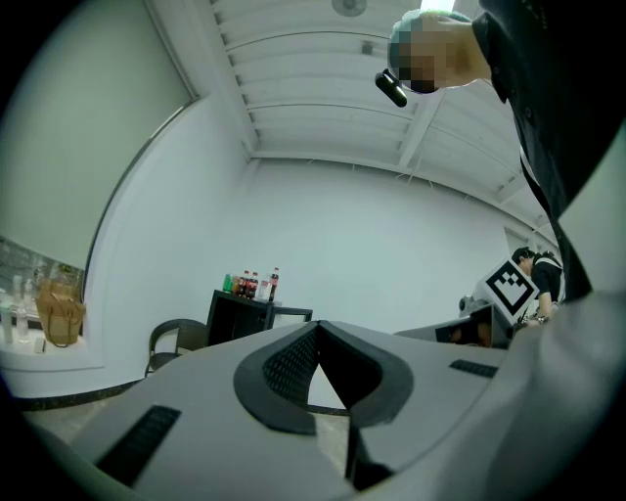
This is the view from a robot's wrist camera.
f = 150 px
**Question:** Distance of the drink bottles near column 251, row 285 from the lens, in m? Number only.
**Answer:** 0.84

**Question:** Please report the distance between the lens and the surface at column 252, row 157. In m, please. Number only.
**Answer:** 1.78

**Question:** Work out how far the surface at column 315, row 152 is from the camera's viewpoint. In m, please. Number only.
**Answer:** 1.63

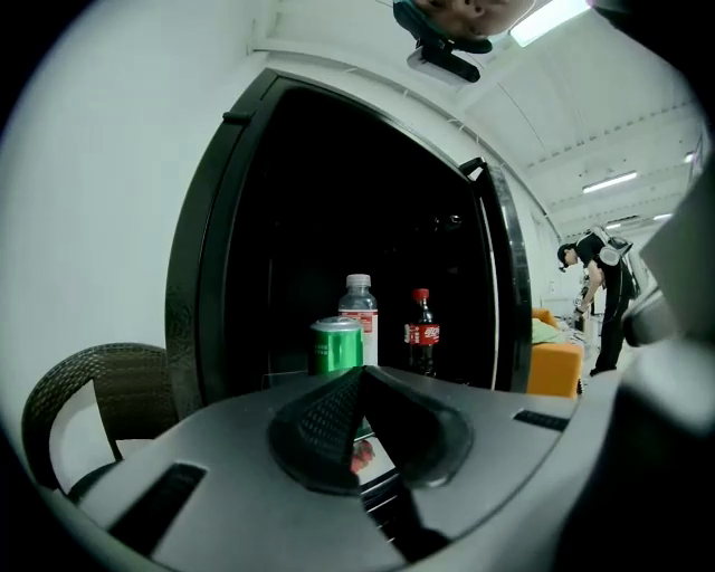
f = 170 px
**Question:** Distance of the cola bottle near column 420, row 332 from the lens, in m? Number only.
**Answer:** 0.27

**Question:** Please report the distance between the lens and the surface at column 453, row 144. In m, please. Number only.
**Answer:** 1.24

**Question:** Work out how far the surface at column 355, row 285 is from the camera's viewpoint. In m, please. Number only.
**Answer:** 0.27

